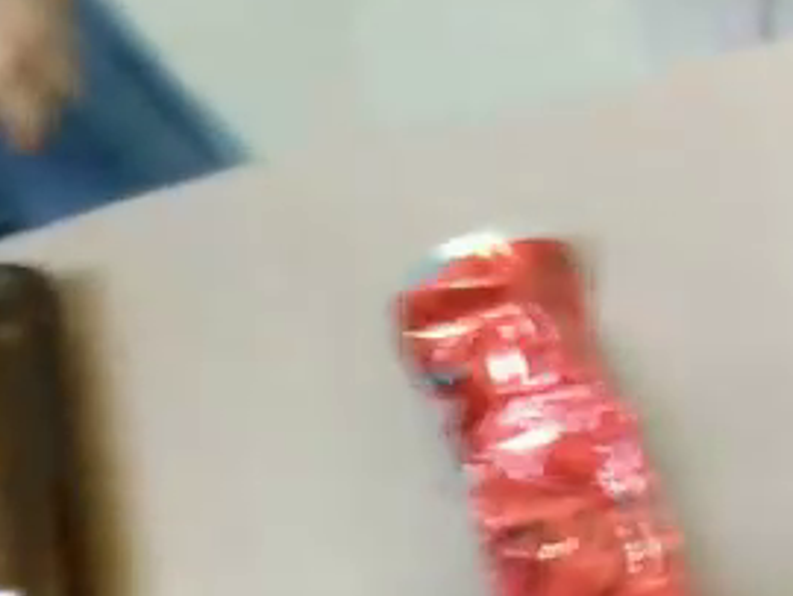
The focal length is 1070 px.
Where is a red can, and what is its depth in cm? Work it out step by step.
Position in the image: (580, 535)
Endpoints: (470, 497), (640, 442)
Apparent size = √((640 − 470)² + (497 − 442)²) = 179 px
Physical size ≈ 4.6 cm
Depth = focal length × physical size ÷ apparent size = 1070 × 4.6 ÷ 179 = 27.5 cm
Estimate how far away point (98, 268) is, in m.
0.356
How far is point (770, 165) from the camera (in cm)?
29.7
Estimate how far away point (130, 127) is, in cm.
68.4
